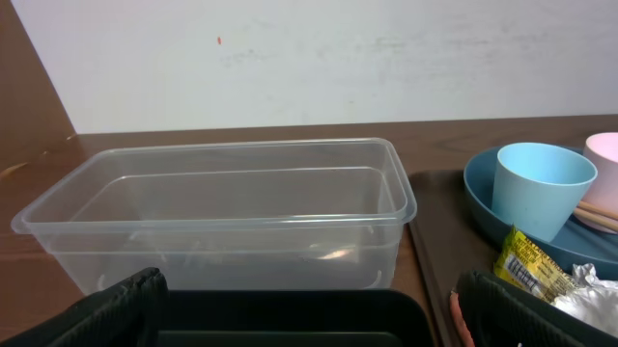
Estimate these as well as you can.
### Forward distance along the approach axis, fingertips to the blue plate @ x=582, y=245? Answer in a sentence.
The approach-axis offset between the TCP and the blue plate @ x=582, y=245 is 17 cm.

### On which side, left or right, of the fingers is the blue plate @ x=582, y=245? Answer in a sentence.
Relative to the gripper, the blue plate @ x=582, y=245 is on the right.

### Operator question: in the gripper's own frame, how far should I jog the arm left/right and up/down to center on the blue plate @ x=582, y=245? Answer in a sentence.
Move the gripper 27 cm to the right and 12 cm down.

